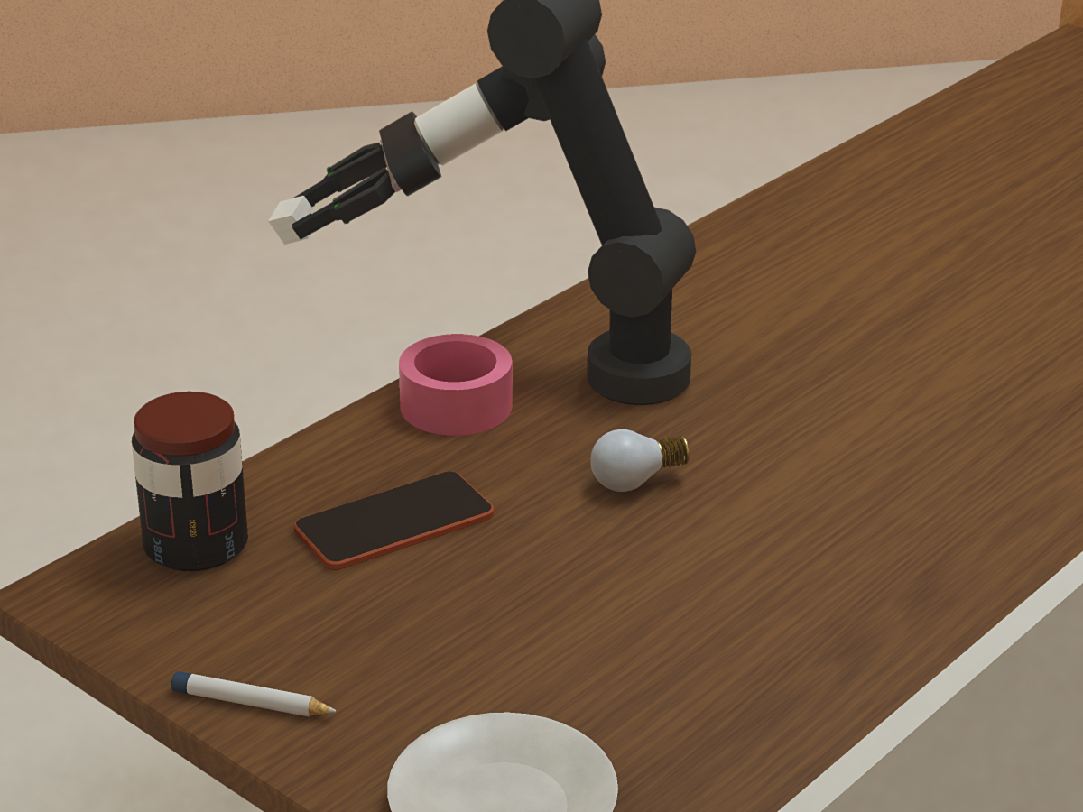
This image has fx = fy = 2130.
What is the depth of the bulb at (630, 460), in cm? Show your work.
Physical span ≈ 8.9 cm
Endpoints: (590, 460), (688, 460)
Apparent span = 688 - 590 = 98 px
Depth = focal length × physical span / apparent span = 2130 × 8.9 / 98 = 193.4 cm
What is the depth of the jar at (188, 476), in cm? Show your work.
Physical span ≈ 14.7 cm
Endpoints: (182, 391), (196, 570)
Apparent span = √((196 - 182)² + (570 - 391)²) = 180 px
Depth = focal length × physical span / apparent span = 2130 × 14.7 / 180 = 173.9 cm
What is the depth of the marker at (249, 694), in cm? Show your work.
Physical span ≈ 13.0 cm
Endpoints: (171, 680), (335, 711)
Apparent span = √((335 - 171)² + (711 - 680)²) = 167 px
Depth = focal length × physical span / apparent span = 2130 × 13.0 / 167 = 165.8 cm
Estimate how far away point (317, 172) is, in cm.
395.7
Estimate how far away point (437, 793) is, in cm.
151.5
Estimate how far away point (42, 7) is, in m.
3.996
